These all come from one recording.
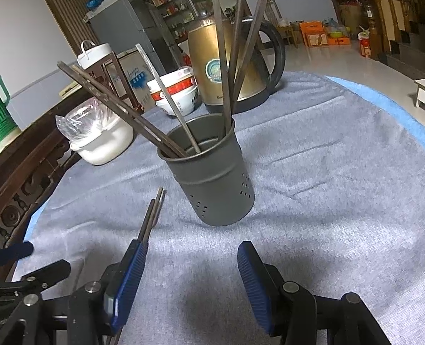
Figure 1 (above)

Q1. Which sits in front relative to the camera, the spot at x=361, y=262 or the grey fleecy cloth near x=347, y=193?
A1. the spot at x=361, y=262

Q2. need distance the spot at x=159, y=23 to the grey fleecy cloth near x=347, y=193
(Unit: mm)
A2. 3749 mm

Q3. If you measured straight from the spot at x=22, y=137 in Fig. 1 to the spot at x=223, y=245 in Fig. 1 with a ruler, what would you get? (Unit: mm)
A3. 611 mm

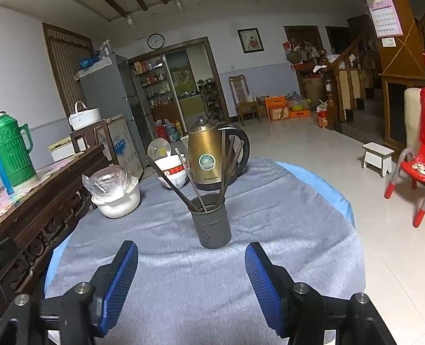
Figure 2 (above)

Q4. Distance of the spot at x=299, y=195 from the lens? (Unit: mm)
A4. 555 mm

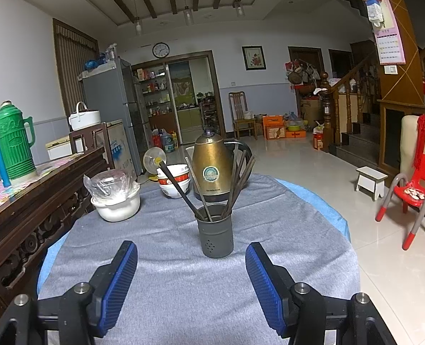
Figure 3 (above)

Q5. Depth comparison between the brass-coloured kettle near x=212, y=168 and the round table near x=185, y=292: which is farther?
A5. the brass-coloured kettle

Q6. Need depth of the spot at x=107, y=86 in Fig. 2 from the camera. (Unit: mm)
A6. 2652 mm

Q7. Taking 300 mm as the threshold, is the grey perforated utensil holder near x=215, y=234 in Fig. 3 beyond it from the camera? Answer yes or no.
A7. yes

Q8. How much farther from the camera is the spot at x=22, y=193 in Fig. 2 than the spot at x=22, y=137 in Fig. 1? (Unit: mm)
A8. 121 mm

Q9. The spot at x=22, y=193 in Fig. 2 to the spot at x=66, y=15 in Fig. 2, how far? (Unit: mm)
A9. 3090 mm

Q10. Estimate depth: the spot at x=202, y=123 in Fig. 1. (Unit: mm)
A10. 235 mm

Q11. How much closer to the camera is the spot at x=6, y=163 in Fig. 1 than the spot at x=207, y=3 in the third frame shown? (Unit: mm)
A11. 2687 mm

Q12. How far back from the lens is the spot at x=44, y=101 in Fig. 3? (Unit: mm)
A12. 1745 mm

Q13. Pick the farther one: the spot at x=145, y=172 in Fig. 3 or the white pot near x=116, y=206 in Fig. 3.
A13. the spot at x=145, y=172 in Fig. 3

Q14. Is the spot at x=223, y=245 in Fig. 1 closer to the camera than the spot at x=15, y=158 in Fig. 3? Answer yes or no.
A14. yes

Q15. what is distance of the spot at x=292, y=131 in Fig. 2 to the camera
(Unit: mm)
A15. 3143 mm

